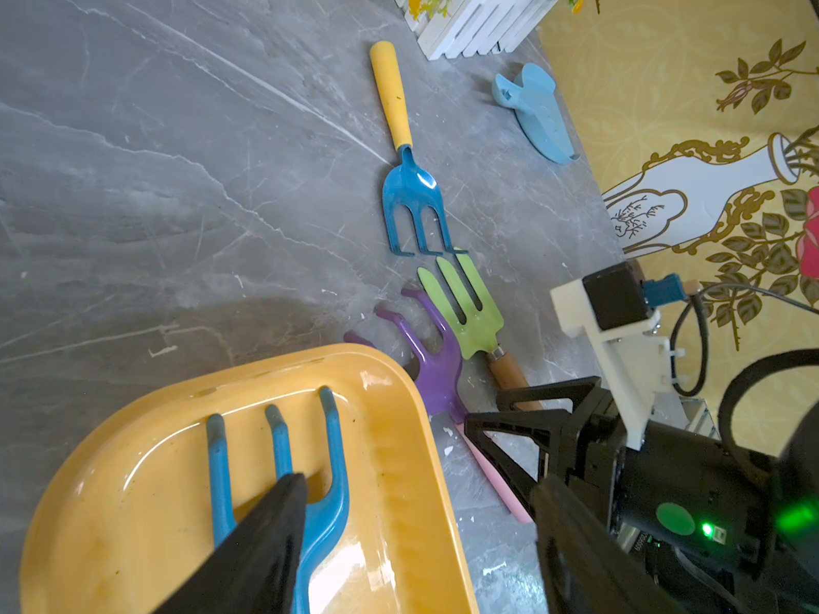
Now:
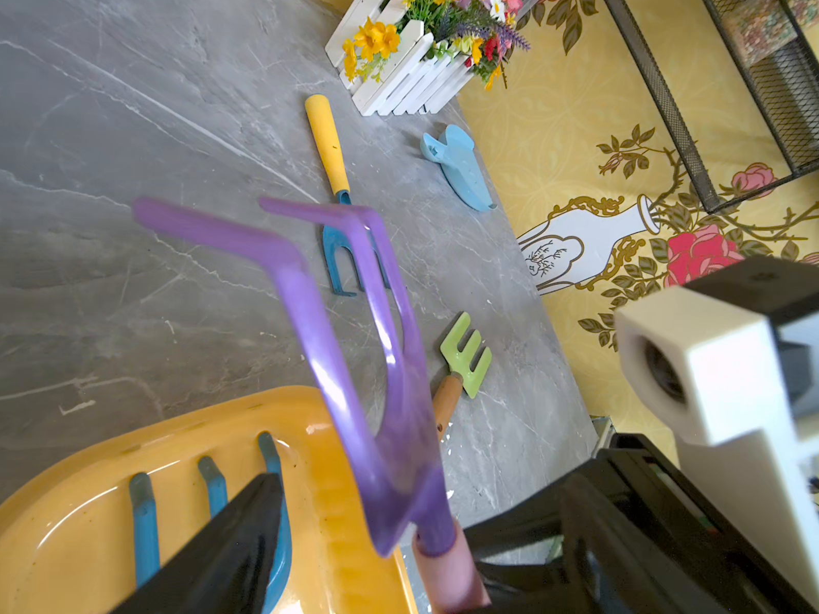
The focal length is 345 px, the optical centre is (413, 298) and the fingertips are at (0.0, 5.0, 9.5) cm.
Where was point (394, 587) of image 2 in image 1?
[445, 547]
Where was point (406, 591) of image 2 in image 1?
[458, 555]
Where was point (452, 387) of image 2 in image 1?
[518, 355]
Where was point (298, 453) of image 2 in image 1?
[356, 408]
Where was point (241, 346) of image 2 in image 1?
[304, 302]
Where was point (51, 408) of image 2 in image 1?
[142, 350]
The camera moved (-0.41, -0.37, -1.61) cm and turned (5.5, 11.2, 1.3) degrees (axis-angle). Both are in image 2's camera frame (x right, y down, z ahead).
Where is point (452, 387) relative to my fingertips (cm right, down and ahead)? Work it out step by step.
Same point in image 1: (518, 355)
Lens distortion: small
Without the rotation = (518, 355) rotated by (-5.5, -11.2, -1.3) degrees = (450, 385)
Parallax in x = 450 − 452 = -2 px, too small to triangulate
Depth ≈ 35.5 cm
Right of the camera ≈ 4.1 cm
Down from the camera ≈ 8.5 cm
From the fingertips = (right, down, depth) − fingertips = (4.1, 8.5, 35.5) − (0.0, 5.0, 9.5) = (4.1, 3.5, 26.0) cm
If I closed now, would that point be between the fingertips? no
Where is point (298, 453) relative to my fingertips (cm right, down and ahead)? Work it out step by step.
Same point in image 1: (356, 408)
Lens distortion: small
Without the rotation = (356, 408) rotated by (-5.5, -11.2, -1.3) degrees = (283, 455)
Parallax in x = 283 − 298 = -15 px
Pixels from centre = 283 − 413 = -130 px
Depth = (focal length × move right − pixels from centre × move ahead) ÷ parallax = (345 × (-0.41) − (-130) × (-1.61)) ÷ (-15) = (-141.45 − 209.3) ÷ (-15) = -350.75 ÷ (-15) = 23.4 cm
Right of the camera ≈ -7.8 cm
Down from the camera ≈ 9.8 cm
From the fingertips = (right, down, depth) − fingertips = (-7.8, 9.8, 23.4) − (0.0, 5.0, 9.5) = (-7.8, 4.8, 13.9) cm
If I closed now, would that point be between the fingertips? no
